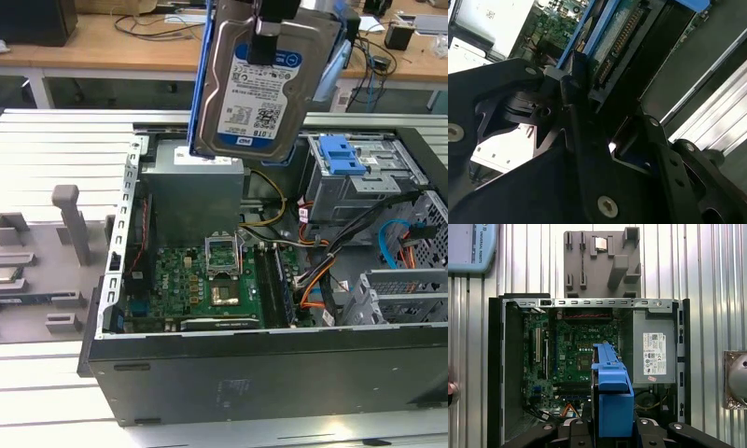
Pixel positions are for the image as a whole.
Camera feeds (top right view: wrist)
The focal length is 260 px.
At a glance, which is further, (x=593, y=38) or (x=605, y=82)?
(x=593, y=38)

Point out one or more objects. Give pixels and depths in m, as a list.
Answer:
- disk [637,8]: 0.108 m

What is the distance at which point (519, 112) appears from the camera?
0.11 metres

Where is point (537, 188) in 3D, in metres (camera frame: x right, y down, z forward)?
(-0.016, 0.020, 0.069)

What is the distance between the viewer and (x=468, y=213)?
0.06 metres

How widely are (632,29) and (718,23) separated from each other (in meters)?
0.34

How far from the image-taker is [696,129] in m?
0.62

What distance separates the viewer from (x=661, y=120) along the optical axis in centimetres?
39.1

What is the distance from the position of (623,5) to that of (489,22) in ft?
0.79

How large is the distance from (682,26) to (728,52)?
257mm

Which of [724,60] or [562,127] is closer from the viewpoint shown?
[562,127]

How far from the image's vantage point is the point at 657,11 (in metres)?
0.10

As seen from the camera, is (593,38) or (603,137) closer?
(603,137)

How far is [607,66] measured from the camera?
4.77 inches

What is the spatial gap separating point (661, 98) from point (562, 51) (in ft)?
0.59

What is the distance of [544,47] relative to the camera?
1.334 ft

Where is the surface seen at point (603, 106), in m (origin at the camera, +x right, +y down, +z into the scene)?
(0.003, -0.003, 0.124)

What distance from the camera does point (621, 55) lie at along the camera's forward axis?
117mm
